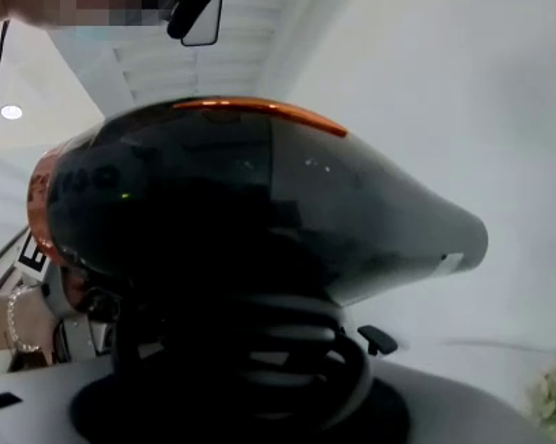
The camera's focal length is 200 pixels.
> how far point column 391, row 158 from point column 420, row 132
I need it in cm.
14 centimeters
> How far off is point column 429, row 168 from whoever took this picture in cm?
58 centimeters
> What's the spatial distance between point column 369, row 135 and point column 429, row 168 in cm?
28 centimeters
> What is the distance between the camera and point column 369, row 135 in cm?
77 centimeters
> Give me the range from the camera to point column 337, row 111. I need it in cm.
90 centimeters
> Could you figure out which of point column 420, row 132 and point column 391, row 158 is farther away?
Point column 391, row 158
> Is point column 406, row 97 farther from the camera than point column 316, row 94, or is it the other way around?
Point column 316, row 94
